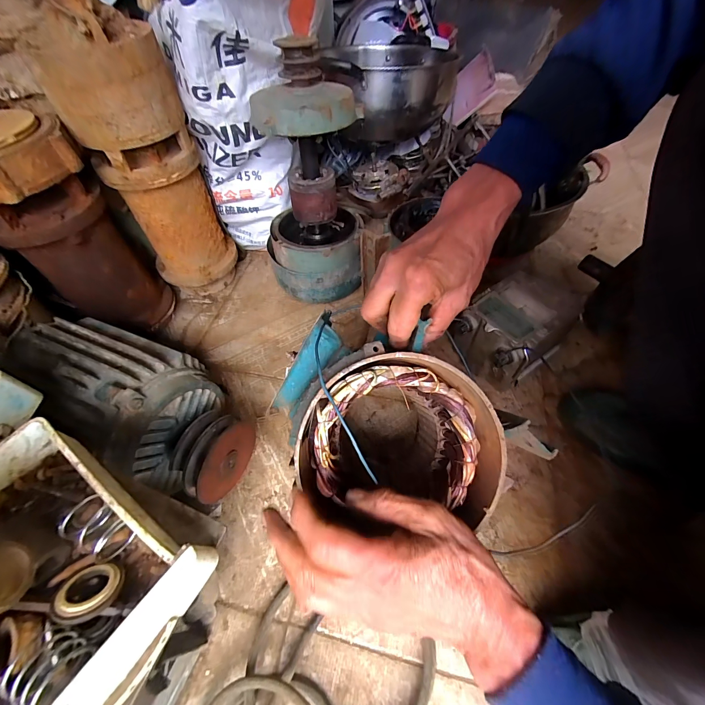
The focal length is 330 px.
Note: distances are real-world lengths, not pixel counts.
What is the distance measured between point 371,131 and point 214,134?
31.8cm

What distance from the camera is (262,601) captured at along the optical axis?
382 millimetres

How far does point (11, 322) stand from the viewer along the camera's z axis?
45.3 cm

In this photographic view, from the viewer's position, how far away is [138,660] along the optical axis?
17.7 centimetres

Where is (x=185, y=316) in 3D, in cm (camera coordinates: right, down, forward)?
(-33.4, -7.2, 65.5)

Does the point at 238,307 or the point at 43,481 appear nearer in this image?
the point at 43,481

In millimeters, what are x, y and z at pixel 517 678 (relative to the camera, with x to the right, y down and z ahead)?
(92, 182, 183)

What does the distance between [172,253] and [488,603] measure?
66.6cm

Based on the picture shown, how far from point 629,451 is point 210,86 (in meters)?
0.748

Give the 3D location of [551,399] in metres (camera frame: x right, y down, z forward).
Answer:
(0.312, 0.074, 0.515)

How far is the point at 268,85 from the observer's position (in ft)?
1.646

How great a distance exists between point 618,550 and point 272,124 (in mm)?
687

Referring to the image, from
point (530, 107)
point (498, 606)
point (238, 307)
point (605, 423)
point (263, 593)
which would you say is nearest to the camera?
point (498, 606)

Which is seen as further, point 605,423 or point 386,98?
point 386,98

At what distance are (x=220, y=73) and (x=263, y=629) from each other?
705 millimetres

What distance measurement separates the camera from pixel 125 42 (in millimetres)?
386

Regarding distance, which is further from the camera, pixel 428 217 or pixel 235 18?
pixel 428 217

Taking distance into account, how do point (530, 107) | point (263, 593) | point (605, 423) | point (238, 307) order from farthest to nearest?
point (238, 307) → point (605, 423) → point (263, 593) → point (530, 107)

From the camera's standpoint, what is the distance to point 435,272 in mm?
251

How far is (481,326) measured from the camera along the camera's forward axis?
44.2 centimetres

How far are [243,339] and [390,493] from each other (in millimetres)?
464

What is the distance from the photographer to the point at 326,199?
53.9 centimetres

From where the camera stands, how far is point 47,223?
424mm
